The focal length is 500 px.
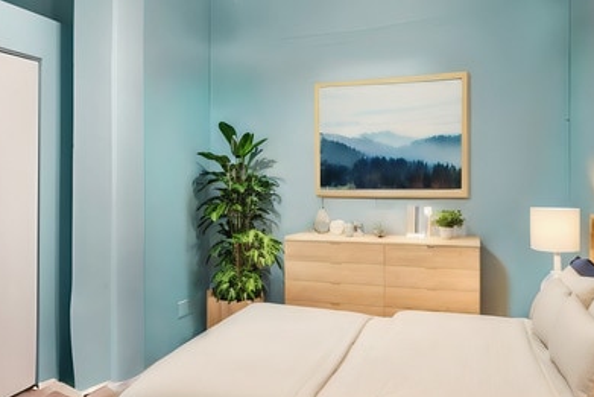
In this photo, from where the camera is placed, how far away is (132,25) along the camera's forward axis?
3405 mm

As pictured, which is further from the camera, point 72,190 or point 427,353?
point 72,190

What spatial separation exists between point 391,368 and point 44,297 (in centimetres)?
251

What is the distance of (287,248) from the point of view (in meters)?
3.85

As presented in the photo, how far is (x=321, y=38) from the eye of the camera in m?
4.23

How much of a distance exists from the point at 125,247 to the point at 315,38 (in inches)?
91.6

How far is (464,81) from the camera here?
386 cm

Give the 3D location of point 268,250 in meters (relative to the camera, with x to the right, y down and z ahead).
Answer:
(-0.24, 0.43, 4.08)

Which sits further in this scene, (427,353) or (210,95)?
(210,95)

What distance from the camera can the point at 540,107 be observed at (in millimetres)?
3728

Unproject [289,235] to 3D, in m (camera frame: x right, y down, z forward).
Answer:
(-0.07, 0.31, 4.25)

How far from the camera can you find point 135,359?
11.5 ft

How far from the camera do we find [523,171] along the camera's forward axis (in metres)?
3.77

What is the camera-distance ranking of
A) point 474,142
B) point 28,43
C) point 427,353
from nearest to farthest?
point 427,353
point 28,43
point 474,142

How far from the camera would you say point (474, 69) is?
12.7 ft

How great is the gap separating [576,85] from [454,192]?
1.11 metres

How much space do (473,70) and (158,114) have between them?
2.44 meters

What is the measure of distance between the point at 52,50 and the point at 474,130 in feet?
10.3

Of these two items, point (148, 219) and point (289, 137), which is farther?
point (289, 137)

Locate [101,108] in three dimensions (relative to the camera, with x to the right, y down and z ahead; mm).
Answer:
(-1297, -593, 3281)

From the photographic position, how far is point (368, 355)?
7.31 feet

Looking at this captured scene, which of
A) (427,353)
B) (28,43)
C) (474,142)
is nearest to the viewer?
(427,353)

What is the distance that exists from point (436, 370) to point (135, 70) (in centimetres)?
272
